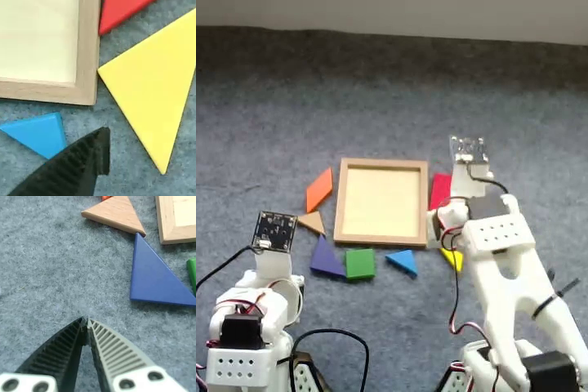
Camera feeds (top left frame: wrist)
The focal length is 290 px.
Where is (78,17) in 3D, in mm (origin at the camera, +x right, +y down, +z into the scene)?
(-10, -41, 151)

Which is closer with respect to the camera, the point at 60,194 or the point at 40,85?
the point at 60,194

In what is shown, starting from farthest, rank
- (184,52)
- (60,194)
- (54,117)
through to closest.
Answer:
(54,117) > (184,52) > (60,194)

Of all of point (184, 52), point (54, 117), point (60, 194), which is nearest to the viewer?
point (60, 194)

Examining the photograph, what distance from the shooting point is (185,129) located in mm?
161

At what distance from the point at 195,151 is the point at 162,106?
36mm

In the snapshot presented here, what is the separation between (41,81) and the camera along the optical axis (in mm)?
163

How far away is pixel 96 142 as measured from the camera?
11.0 cm

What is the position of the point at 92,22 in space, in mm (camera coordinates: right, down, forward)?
(-3, -38, 147)

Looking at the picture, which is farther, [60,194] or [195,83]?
[195,83]

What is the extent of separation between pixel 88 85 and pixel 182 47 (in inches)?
2.07

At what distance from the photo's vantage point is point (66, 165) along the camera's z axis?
99 mm

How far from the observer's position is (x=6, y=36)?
161mm

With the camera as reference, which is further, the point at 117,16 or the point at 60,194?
the point at 117,16

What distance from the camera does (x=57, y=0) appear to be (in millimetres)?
150

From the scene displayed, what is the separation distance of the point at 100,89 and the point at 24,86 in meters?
0.040

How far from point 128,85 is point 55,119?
0.044 m

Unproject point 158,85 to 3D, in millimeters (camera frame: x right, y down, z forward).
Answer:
(31, -6, 147)

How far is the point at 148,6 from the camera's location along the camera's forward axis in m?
0.149

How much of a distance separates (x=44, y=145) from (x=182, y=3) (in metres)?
0.106

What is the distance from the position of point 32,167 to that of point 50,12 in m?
0.091

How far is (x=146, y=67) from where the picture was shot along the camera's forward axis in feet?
0.481

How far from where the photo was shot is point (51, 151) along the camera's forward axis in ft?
0.547
